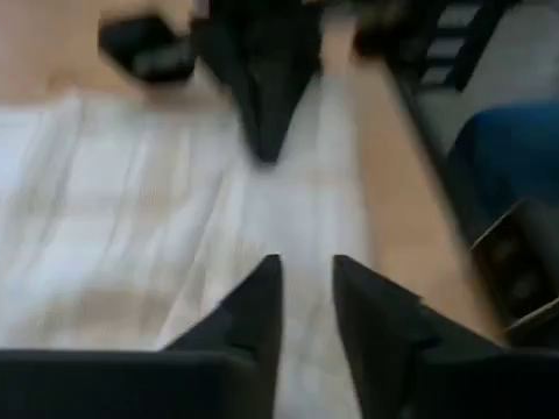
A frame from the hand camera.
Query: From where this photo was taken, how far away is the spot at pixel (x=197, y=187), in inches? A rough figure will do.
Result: around 9 inches
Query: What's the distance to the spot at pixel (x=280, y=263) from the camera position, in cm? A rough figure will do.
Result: around 10 centimetres
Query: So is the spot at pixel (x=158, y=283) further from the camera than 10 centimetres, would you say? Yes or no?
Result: yes
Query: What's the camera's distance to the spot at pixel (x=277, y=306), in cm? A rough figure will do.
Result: around 8 centimetres
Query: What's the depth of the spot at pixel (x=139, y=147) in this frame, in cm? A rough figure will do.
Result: around 24 centimetres
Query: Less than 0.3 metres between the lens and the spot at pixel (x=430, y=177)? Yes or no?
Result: yes
